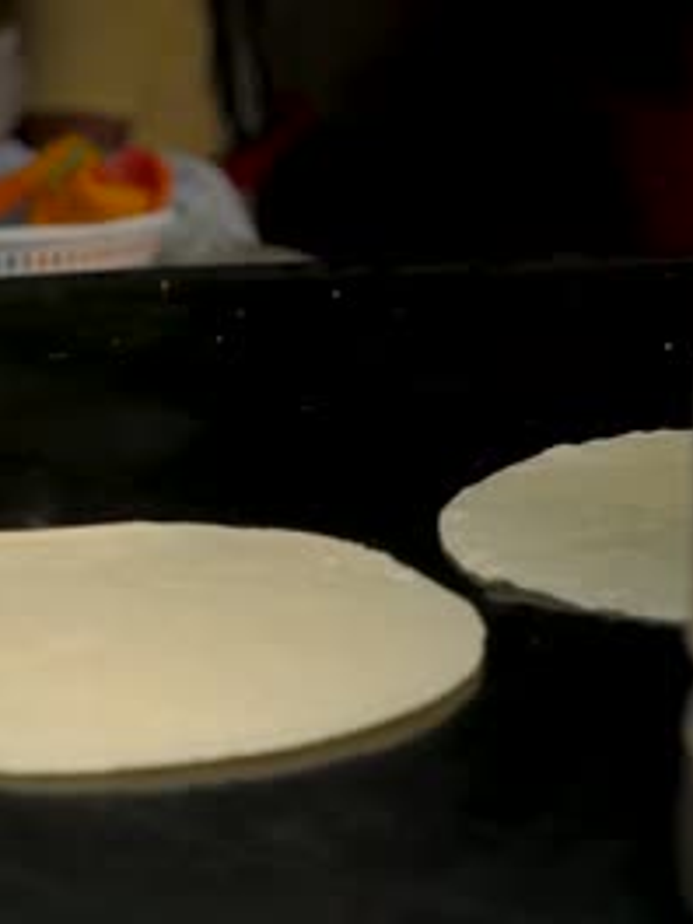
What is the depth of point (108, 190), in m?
2.342
